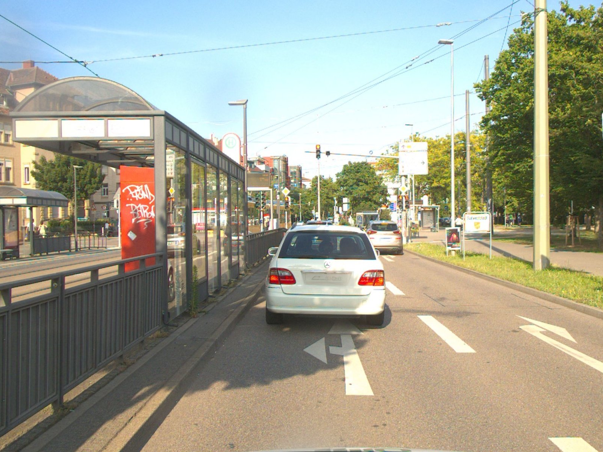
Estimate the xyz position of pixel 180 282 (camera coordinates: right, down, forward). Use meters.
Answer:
(-1.68, 0.75, 8.54)

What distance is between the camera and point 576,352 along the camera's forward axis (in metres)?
7.25

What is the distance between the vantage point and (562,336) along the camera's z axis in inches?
327

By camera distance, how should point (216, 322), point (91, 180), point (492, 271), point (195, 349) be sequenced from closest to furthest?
point (195, 349) < point (216, 322) < point (492, 271) < point (91, 180)

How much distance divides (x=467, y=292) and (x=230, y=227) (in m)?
5.46

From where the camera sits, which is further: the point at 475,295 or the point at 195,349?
the point at 475,295

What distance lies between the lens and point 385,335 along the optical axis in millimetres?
8451

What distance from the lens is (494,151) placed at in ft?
107

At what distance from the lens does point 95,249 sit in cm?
3660

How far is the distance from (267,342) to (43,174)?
2333 inches

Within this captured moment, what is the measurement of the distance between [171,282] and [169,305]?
2.74 feet

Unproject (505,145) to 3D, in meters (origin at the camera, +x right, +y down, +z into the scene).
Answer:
(11.58, -4.37, 33.95)

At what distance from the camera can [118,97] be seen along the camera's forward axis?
290 inches

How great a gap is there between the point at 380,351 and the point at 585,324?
413 centimetres

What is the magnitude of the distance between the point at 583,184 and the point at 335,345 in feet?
73.7

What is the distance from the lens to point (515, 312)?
10596 mm

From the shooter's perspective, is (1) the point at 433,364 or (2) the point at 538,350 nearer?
(1) the point at 433,364

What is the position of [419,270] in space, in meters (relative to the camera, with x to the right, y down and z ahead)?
(3.89, 1.39, 19.86)

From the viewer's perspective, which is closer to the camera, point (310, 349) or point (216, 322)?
point (310, 349)

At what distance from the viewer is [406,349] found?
24.6 ft

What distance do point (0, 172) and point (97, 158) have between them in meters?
61.6

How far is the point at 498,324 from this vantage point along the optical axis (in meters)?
9.29

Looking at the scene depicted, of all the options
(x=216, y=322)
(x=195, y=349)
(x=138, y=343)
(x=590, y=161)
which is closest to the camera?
(x=138, y=343)
